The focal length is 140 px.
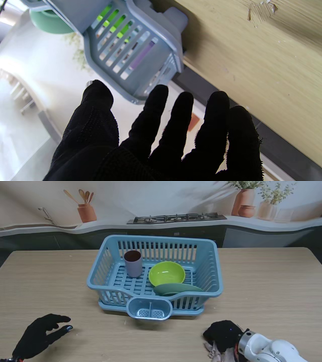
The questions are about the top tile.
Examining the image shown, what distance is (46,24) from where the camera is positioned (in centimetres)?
31.4

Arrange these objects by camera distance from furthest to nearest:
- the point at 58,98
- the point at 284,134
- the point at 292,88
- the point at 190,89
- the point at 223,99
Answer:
1. the point at 58,98
2. the point at 190,89
3. the point at 284,134
4. the point at 292,88
5. the point at 223,99

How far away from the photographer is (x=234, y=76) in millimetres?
342

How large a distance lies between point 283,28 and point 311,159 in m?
0.56

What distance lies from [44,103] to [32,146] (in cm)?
24.7

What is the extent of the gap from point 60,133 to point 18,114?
0.34 m

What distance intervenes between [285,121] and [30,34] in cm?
137.6

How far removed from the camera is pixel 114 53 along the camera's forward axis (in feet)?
0.87

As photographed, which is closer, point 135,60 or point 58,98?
point 135,60

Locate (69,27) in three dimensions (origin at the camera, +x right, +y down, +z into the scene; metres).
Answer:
(-0.200, -0.151, 0.314)

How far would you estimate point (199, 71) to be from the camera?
553 mm

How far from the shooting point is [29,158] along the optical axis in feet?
2.45

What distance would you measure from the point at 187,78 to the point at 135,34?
0.43 metres

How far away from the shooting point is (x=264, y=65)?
224mm

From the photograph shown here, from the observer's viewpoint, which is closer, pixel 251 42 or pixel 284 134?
pixel 251 42

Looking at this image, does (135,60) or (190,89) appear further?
(190,89)

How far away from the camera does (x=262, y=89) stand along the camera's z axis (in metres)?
0.30

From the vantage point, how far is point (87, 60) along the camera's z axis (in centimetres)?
26.1

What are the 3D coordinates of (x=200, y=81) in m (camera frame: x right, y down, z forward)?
(0.201, -0.056, 0.630)

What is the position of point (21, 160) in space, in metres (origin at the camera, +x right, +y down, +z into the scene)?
(-0.751, 0.376, 0.750)

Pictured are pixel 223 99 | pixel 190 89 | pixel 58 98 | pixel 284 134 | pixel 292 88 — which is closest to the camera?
pixel 223 99

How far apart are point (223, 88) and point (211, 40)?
281 mm

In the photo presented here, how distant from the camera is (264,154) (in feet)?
1.69
